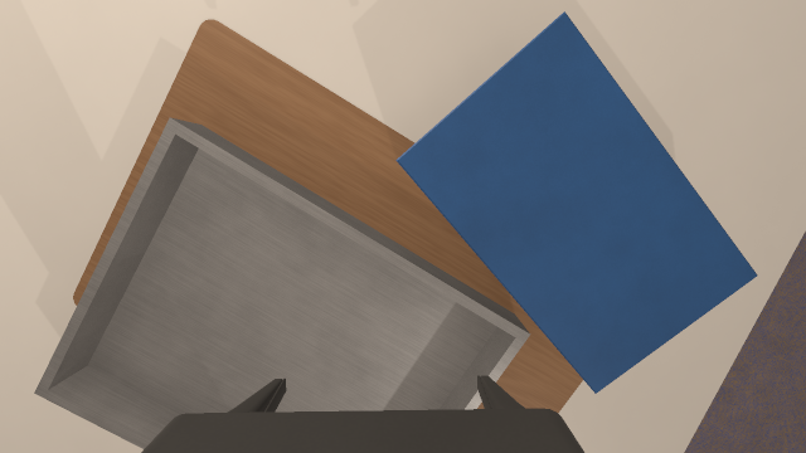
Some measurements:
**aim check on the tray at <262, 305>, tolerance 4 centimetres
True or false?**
false

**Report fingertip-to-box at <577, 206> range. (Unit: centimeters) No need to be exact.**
13

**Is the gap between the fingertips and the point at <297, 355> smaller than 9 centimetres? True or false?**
false

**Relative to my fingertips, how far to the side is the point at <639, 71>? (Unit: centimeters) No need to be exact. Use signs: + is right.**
16

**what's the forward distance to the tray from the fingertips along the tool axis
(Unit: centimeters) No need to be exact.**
11

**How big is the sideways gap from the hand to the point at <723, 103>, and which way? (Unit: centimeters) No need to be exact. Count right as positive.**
21

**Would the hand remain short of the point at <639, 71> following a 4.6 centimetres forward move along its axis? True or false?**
true

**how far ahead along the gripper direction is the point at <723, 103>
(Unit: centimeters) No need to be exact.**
11

